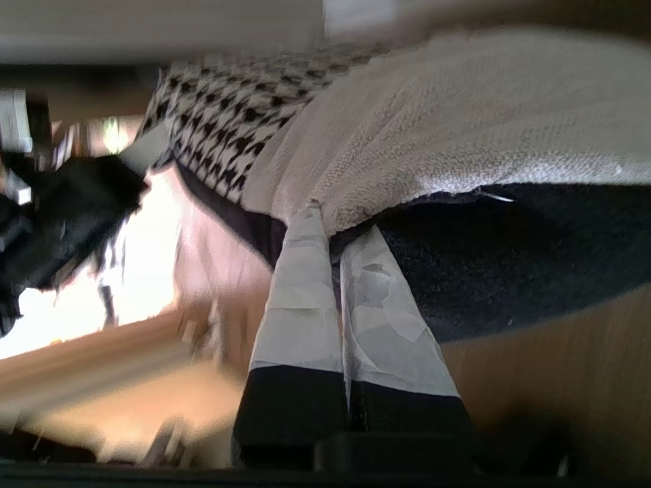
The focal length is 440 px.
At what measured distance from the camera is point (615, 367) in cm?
51.7

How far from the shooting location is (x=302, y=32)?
2.173 ft

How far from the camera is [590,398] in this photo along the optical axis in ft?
1.790

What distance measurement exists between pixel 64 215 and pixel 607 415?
0.629 metres

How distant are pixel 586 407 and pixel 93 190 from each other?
0.606 meters

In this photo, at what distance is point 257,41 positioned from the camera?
0.634m

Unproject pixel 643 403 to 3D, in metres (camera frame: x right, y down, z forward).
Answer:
(0.348, 0.176, 0.503)

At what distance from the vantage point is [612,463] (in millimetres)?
535

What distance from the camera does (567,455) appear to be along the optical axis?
57.6cm

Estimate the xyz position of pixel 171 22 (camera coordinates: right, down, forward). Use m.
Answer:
(-0.201, -0.289, 0.553)

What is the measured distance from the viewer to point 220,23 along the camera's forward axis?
587mm

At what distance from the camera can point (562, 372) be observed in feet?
1.870

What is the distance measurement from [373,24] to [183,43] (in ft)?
0.871

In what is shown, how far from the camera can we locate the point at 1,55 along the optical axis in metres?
0.477

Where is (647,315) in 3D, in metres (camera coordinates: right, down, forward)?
(0.337, 0.075, 0.481)
